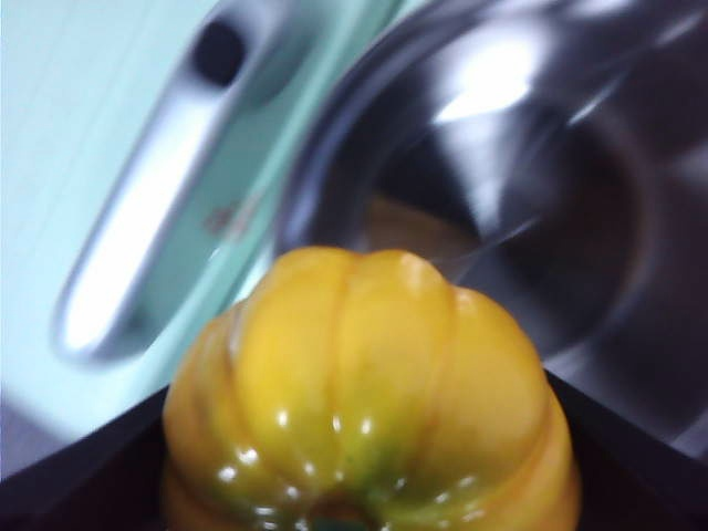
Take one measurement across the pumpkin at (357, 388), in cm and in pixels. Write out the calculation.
Real span ≈ 6.7 cm
Opposite edges: (172, 388), (551, 388)
Apparent span = 551 - 172 = 379 px
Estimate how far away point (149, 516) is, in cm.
9.3
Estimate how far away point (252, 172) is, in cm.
19.0
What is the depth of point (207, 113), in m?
0.152
